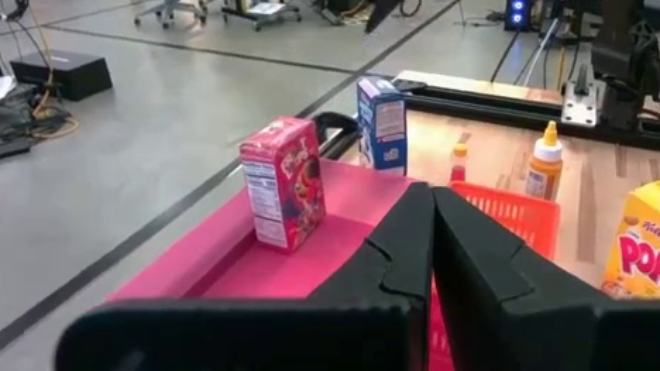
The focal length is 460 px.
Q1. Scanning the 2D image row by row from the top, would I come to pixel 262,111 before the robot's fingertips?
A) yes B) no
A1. A

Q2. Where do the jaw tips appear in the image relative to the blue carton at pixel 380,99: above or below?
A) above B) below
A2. B

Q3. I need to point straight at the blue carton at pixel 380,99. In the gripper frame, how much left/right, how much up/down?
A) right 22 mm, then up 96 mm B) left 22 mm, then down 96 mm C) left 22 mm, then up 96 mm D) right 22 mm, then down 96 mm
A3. B

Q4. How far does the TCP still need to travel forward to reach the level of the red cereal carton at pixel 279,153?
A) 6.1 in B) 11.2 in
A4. B

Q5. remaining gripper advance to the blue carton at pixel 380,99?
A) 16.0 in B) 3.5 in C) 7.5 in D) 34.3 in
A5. A

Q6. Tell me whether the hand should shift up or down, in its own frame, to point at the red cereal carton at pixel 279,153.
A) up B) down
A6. B

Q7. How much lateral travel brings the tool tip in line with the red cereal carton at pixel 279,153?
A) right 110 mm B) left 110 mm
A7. B

